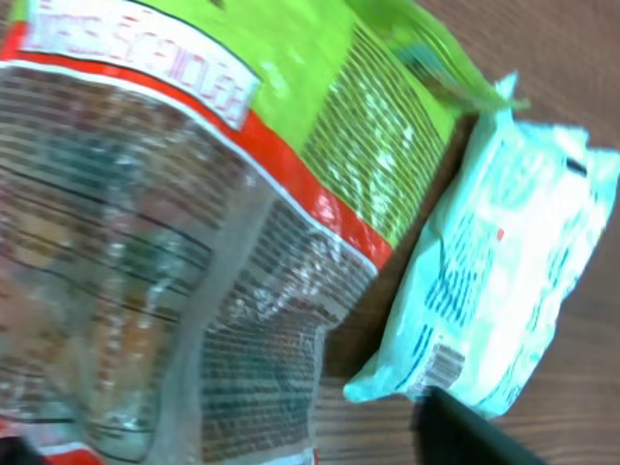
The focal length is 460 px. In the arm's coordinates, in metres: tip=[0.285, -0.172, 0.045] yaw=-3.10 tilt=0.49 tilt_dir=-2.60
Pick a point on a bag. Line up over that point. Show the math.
Bag: at (511, 232)
Where the gripper would land: (176, 318)
Gap right in the image ≈ 0.119 m
Gap up in the image ≈ 0.024 m
Image right, in the arm's axes = (cos(yaw), sin(yaw)) = (cos(-3.10), sin(-3.10)) = (-0.999, -0.042)
Image up, in the arm's axes = (-sin(yaw), cos(yaw)) = (0.042, -0.999)
Move = gap right × image right + gap up × image up = 0.119 × (-0.999, -0.042) + 0.024 × (0.042, -0.999) = (-0.118, -0.029) m
New position = tip + move = (0.285, -0.172) + (-0.118, -0.029) = (0.167, -0.201) m
Length of the move = √((-0.118)² + (-0.029)²) = 0.122 m
Lined up before moving (within 0.02 m)? 0.122 ≥ 0.02, so no
